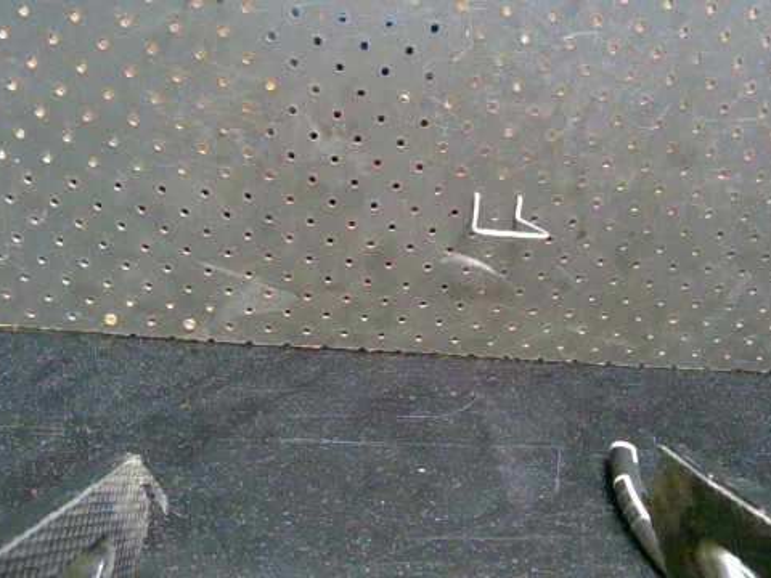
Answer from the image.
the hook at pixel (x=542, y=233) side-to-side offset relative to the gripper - Right: 3.4 inches.
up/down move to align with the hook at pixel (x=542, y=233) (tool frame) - Down: 1.7 inches.
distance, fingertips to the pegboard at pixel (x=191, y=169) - 10.8 inches.
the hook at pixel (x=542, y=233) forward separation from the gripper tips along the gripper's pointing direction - 10.0 inches.
